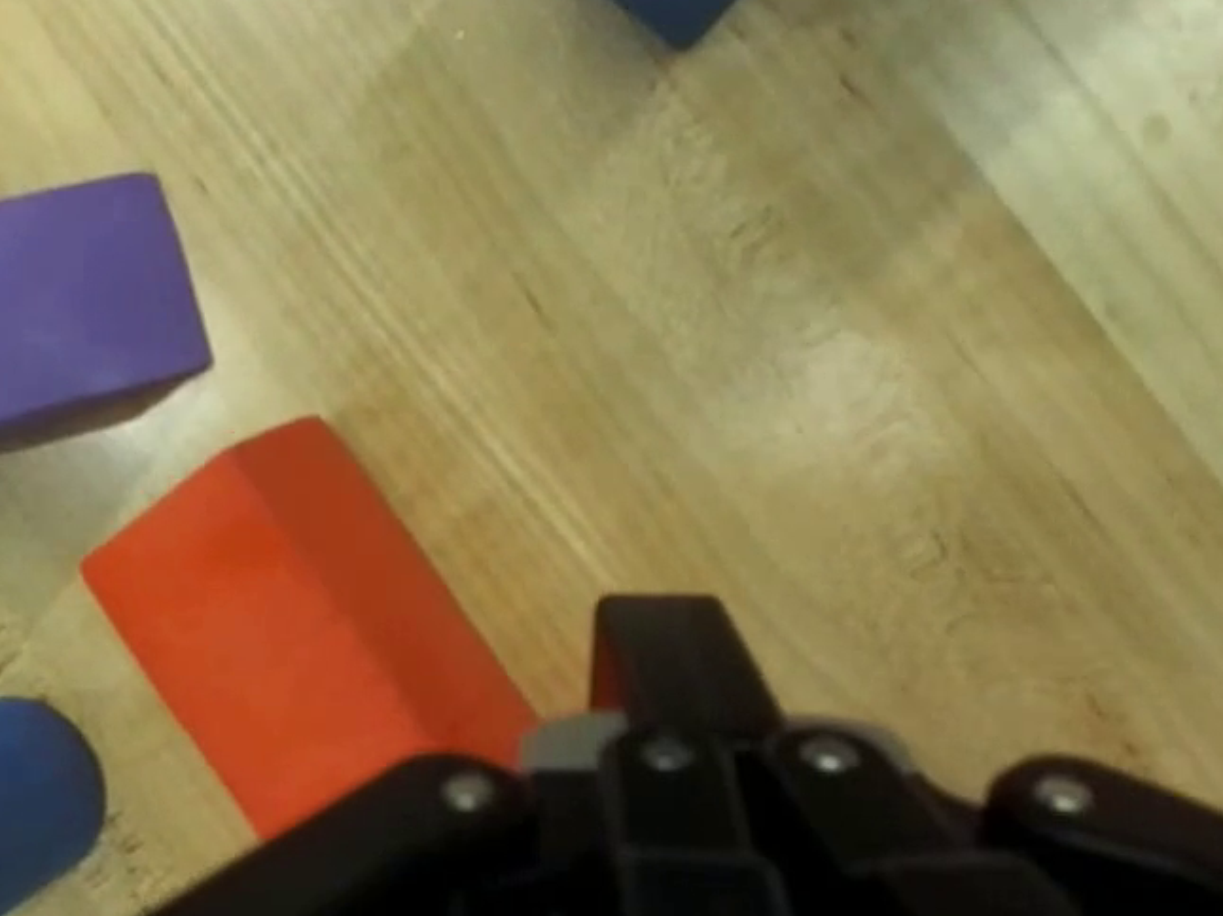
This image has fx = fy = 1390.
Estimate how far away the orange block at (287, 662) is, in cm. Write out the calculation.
Real size: about 5.0 cm
Edges: (188, 732), (428, 564)
Size in the image = sqrt((428 - 188)^2 + (732 - 564)^2) = 293 px
Distance = focal length * real size / size in the image = 1390 * 5.0 / 293 = 23.7 cm
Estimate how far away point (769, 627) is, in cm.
23.1
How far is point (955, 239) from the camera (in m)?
0.21
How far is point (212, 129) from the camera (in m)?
0.24
